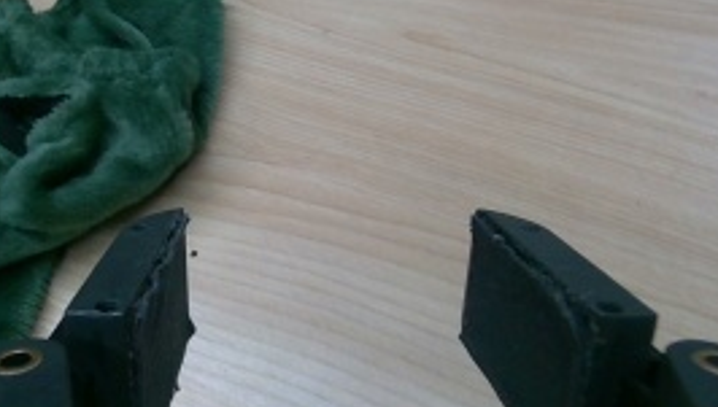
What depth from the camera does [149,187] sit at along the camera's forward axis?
19.6 cm

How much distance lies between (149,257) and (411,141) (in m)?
0.157

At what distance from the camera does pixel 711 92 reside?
239mm

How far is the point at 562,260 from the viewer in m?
0.087

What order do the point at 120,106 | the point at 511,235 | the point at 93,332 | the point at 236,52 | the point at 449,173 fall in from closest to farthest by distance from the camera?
the point at 93,332
the point at 511,235
the point at 120,106
the point at 449,173
the point at 236,52

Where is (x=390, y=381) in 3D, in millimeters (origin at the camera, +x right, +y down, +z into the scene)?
(8, 51, 169)

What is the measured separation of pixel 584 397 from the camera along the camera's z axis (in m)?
0.076

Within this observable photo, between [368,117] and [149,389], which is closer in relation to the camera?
[149,389]

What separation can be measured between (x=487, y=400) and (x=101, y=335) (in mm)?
124

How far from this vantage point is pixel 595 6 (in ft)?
0.910

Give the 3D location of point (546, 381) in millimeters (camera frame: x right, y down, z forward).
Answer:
(25, 24, 82)

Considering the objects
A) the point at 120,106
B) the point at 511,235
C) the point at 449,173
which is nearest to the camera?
the point at 511,235

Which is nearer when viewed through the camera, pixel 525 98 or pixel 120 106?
pixel 120 106

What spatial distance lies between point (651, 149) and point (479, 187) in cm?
6.3

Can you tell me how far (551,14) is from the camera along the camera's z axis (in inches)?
10.82

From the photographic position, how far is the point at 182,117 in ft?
0.643

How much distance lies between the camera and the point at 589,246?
19.7 centimetres

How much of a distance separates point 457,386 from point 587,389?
0.097 metres

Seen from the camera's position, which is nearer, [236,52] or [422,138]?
[422,138]

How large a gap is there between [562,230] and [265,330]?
0.332 feet

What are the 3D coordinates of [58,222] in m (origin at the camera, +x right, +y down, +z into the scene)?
(-0.098, 0.006, 0.179)

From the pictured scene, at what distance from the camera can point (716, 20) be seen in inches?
10.52

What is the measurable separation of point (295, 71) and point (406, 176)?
7.6cm
